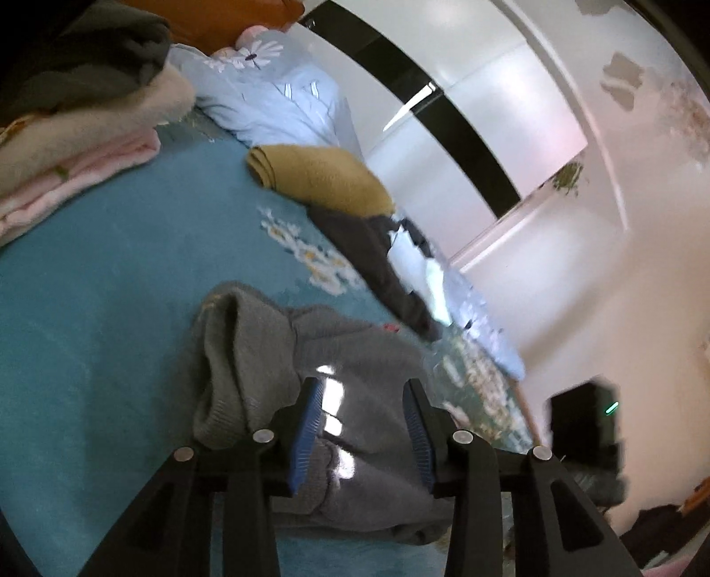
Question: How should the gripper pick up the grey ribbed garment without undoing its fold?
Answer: Grip the folded layers together and lift slowly, keeping the garment level.

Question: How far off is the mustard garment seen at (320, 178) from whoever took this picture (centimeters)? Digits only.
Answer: 48.9

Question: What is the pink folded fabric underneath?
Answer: The pink folded fabric is under a beige folded item in the stack on the left.

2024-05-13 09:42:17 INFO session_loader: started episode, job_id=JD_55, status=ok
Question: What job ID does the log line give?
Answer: JD_55

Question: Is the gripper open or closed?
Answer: It is open.

